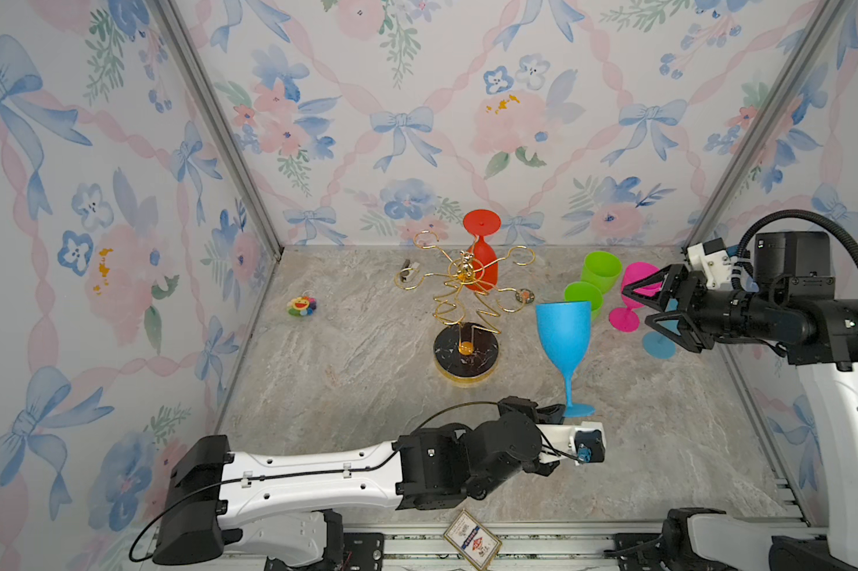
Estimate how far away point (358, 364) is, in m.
1.003
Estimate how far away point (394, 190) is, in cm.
112.2
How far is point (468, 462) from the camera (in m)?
0.487
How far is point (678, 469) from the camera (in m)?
0.861
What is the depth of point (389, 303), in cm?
111.5
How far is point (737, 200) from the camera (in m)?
1.086
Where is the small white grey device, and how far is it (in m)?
(408, 266), 1.167 m
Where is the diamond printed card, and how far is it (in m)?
(466, 532), 0.767 m
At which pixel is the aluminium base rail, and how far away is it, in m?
(628, 564), 0.746 m
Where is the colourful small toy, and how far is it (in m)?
(303, 306), 1.085 m
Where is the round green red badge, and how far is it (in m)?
(526, 297), 1.122 m
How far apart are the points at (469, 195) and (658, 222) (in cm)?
53.7
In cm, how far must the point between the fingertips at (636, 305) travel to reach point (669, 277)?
9.4
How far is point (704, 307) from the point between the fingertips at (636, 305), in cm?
11.1
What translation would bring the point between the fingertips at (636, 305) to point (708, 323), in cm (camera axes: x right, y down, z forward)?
4.9, 2.0, -10.3
